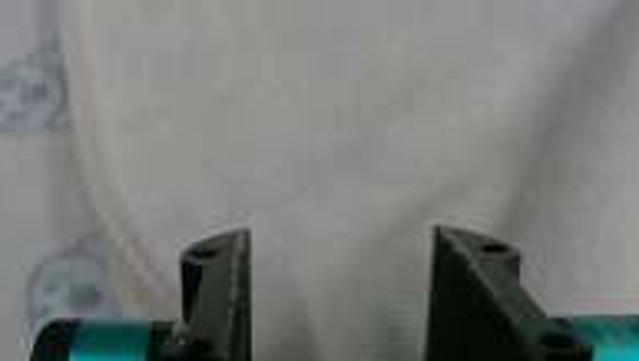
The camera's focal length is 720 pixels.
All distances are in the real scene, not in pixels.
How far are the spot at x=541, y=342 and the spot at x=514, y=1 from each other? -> Roughly 11.2 cm.
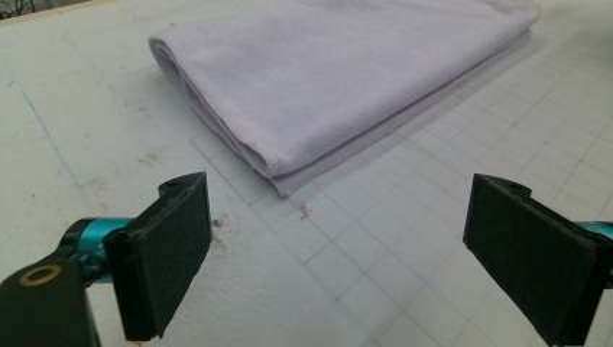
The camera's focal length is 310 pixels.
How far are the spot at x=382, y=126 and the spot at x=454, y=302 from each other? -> Roughly 12.9 cm.
